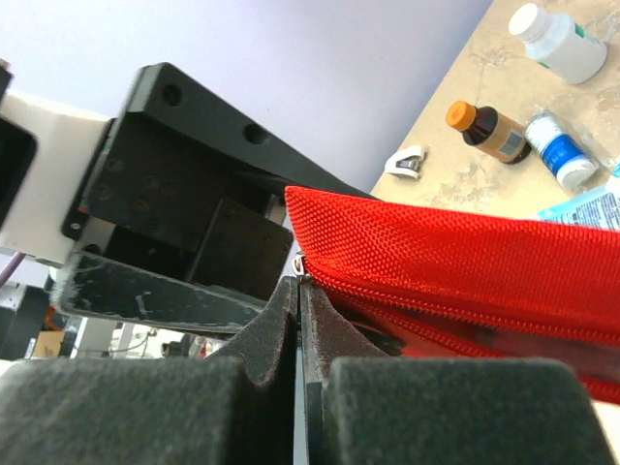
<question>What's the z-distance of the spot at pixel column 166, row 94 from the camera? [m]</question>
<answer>0.151 meters.</answer>
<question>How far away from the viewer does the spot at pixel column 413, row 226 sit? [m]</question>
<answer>0.113 meters.</answer>
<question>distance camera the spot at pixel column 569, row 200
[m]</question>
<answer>0.411 meters.</answer>
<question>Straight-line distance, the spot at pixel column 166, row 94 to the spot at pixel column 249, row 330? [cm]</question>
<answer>9.9 centimeters.</answer>
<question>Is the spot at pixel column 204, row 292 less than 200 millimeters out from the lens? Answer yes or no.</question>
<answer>Yes.</answer>
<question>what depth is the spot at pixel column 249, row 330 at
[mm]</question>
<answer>94 millimeters.</answer>
